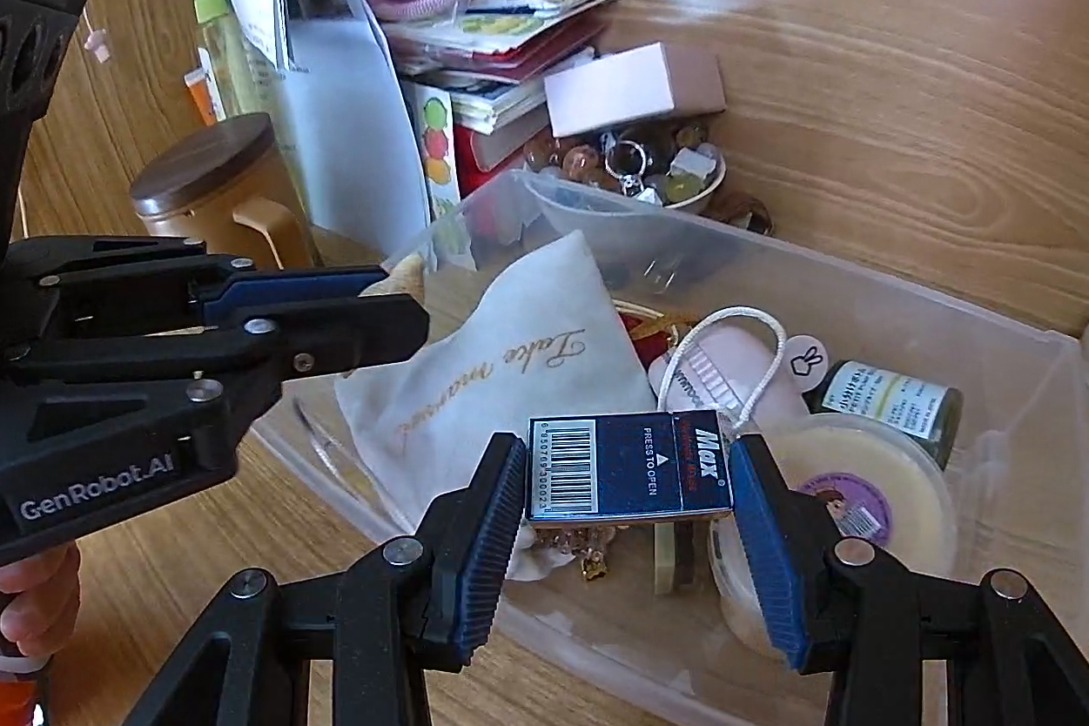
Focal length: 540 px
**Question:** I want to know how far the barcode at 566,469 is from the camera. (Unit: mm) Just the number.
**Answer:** 121

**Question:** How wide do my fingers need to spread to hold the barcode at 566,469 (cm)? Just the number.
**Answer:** 1.4

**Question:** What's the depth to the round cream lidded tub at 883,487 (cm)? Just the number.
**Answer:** 12.9

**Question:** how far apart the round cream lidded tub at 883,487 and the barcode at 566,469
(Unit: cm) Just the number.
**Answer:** 8.5

